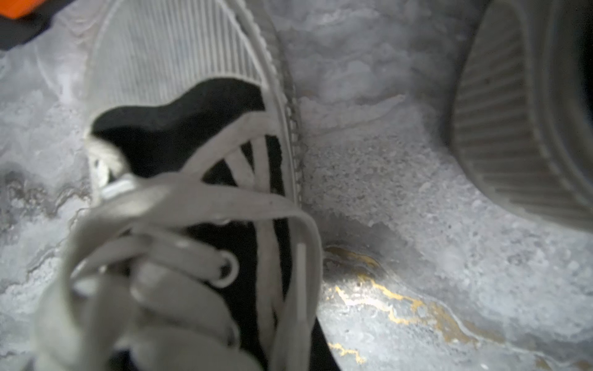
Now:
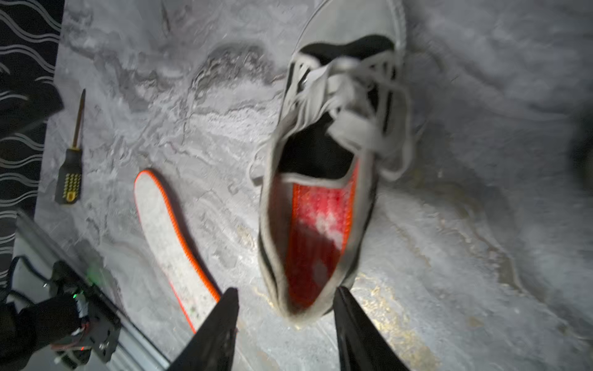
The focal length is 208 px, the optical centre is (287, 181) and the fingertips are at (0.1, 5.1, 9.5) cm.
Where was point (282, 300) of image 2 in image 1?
out of view
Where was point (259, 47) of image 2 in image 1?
[16, 172]
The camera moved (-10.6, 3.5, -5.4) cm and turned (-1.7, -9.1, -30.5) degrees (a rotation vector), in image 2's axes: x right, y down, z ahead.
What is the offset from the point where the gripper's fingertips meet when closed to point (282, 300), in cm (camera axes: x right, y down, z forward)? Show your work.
Match in image 1: out of view, so can't triangulate
Depth by eye ≈ 13.1 cm
Right of the camera ≈ -0.3 cm
Down from the camera ≈ 7.0 cm
From the fingertips = (right, down, depth) - fingertips = (-0.3, 7.0, 13.1) - (0.1, 5.1, 9.5) = (-0.4, 1.9, 3.6) cm
Between the fingers? no
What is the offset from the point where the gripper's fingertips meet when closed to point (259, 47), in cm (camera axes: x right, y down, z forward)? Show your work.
Match in image 1: (16, 172)
Lens distortion: small
With the camera's turn undone = (16, 172) rotated by (1.7, 9.1, 30.5) degrees = (122, 59)
Disparity in x = 122 - 259 = -137 px
Pixels from centre = 122 - 287 = -165 px
Depth = (focal length · move right - pixels from centre · move ahead) / disparity = (208 · (-10.6) - (-165) · (-5.4)) / (-137) = (-2204.8 - 891) / (-137) = -3095.8 / (-137) = 22.6 cm
Right of the camera ≈ -3.0 cm
Down from the camera ≈ -13.6 cm
From the fingertips = (right, down, depth) - fingertips = (-3.0, -13.6, 22.6) - (0.1, 5.1, 9.5) = (-3.1, -18.7, 13.1) cm
Between the fingers? no
